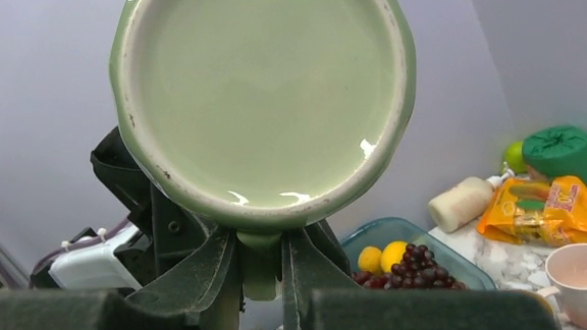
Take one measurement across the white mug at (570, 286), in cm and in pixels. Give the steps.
Physical size ≈ 10.7 cm
Endpoints: (570, 244), (570, 321)
Size in the image = 321 − 244 = 77 px
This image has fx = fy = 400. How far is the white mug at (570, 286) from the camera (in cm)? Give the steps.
Depth = focal length × physical size ÷ size in the image = 400 × 10.7 ÷ 77 = 55.6 cm
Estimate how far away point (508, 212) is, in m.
0.742
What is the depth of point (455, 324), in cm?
3.2
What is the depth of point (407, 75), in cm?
10.9
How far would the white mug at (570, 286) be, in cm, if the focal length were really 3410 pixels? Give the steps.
Depth = focal length × physical size ÷ size in the image = 3410 × 10.7 ÷ 77 = 473.9 cm
